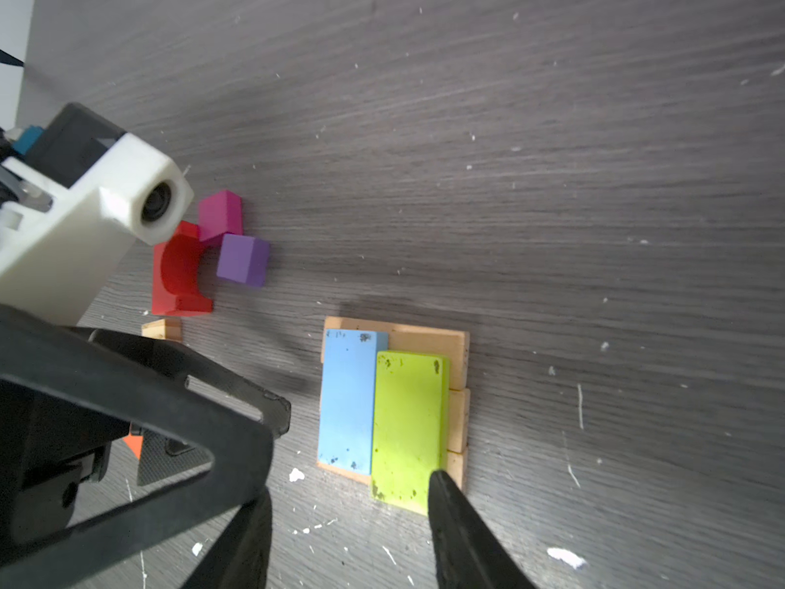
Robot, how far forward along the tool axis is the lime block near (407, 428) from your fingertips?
0.041 metres
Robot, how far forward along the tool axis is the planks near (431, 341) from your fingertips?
0.067 metres
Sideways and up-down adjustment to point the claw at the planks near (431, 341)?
right by 0.038 metres; up by 0.000 metres
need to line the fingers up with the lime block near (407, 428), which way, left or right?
right
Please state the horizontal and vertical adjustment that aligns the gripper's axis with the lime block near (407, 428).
right by 0.025 metres; down by 0.024 metres
